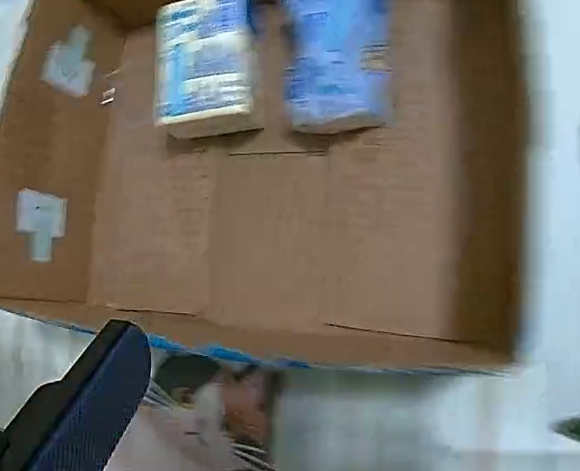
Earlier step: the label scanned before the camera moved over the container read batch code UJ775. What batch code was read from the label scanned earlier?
UJ775

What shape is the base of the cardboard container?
It looks rectangular.

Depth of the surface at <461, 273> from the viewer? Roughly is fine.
0.30 m

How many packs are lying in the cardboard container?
Two

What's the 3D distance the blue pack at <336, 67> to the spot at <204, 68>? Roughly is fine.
0.09 m

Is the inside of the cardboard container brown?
Yes, it is brown.

